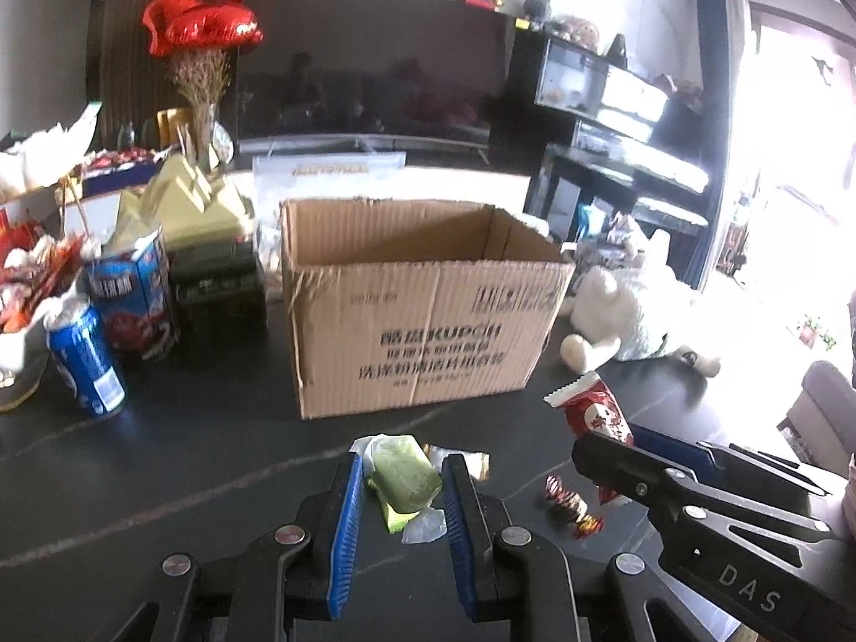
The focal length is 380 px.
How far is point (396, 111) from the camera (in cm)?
137.1
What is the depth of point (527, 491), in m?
0.296
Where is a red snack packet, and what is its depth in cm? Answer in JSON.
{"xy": [590, 407], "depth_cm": 15.0}
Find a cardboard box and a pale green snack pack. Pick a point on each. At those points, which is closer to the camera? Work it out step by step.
Cardboard box: at (411, 303), depth ≈ 26.9 cm
Pale green snack pack: at (404, 477), depth ≈ 11.9 cm
Compare the depths: 11.9 < 26.9
Closer to the camera: pale green snack pack
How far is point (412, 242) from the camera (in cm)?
39.2
